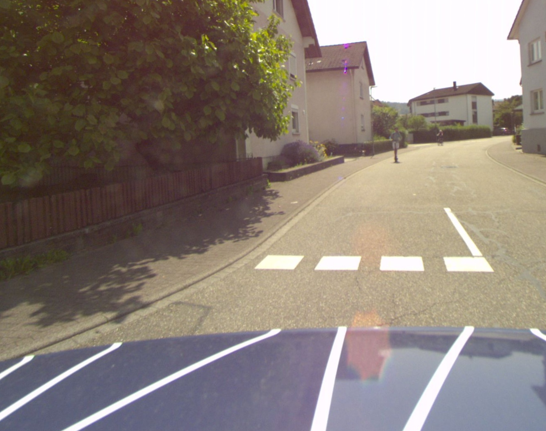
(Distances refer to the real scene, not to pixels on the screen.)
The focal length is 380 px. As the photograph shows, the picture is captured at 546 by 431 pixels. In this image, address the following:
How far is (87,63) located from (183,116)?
2294 millimetres

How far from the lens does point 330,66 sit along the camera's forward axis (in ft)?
85.1

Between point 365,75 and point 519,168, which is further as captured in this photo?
point 365,75

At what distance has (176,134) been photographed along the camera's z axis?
7.21m

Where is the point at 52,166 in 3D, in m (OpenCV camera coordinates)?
(-3.24, -0.80, 6.36)

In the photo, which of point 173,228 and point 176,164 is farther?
point 176,164

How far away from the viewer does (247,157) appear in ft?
41.8

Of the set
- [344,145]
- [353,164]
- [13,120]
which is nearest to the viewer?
[13,120]

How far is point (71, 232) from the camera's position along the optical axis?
226 inches

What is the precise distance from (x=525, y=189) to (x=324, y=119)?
66.3 ft

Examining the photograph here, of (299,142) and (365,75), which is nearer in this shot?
(299,142)

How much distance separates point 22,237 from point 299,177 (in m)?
9.37

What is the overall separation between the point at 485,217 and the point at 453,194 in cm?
288

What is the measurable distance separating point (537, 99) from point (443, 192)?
13651 millimetres

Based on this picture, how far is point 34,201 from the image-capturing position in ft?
34.3

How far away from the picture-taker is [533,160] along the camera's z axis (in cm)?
1601

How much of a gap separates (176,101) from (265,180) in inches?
184

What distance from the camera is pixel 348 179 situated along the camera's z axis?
46.2 ft

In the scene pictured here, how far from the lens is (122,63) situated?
669 centimetres

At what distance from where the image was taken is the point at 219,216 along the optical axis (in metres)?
8.50

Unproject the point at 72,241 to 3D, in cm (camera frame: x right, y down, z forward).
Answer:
(-260, 28, 579)

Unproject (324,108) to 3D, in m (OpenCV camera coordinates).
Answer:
(4.08, -8.26, 28.24)

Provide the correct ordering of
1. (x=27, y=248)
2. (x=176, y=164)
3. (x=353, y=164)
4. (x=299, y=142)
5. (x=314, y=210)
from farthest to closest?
(x=353, y=164)
(x=299, y=142)
(x=176, y=164)
(x=314, y=210)
(x=27, y=248)
